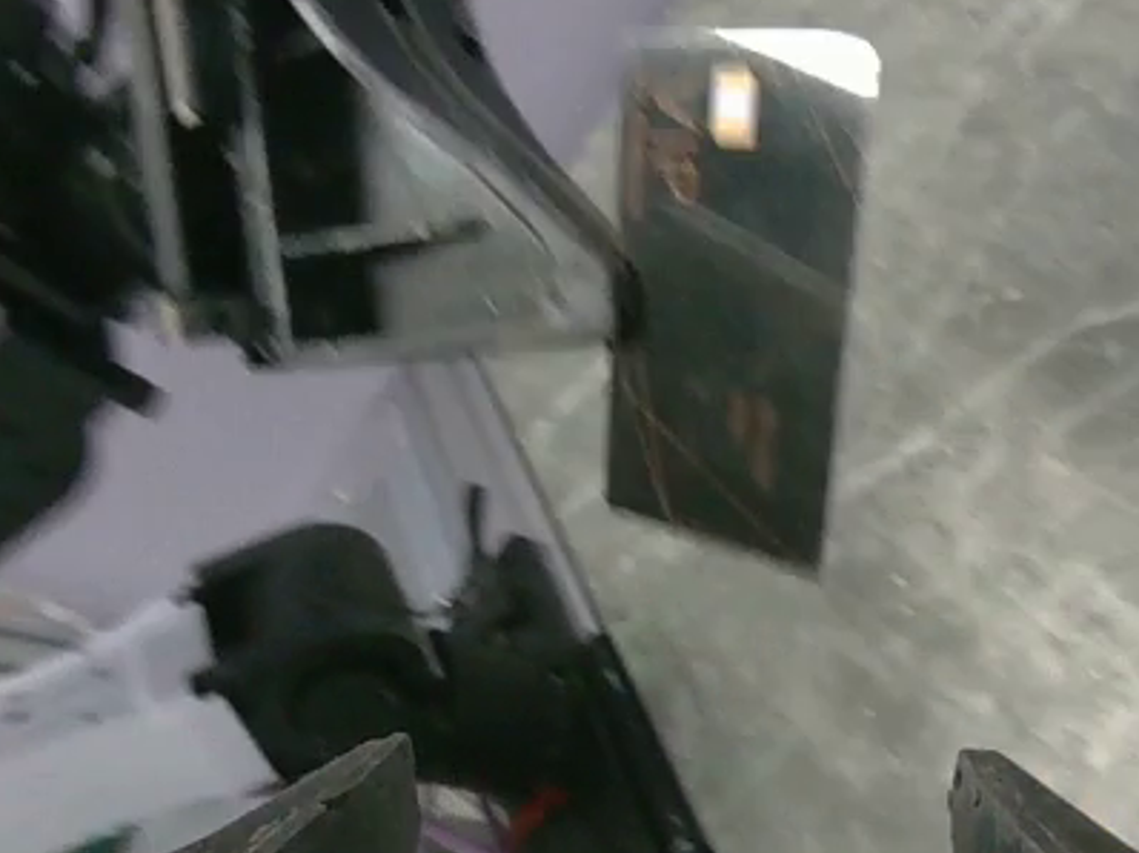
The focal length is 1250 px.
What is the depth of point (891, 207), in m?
0.46
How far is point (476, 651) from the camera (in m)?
0.49
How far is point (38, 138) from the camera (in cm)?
29.3
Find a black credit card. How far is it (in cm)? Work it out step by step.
Pixel: (751, 98)
Endpoints: (699, 532), (758, 32)
Apparent size = √((758 - 699)² + (532 - 32)²) = 503 px
Actual size ≈ 8.4 cm
Distance = focal length × actual size / apparent size = 1250 × 8.4 / 503 = 20.9 cm
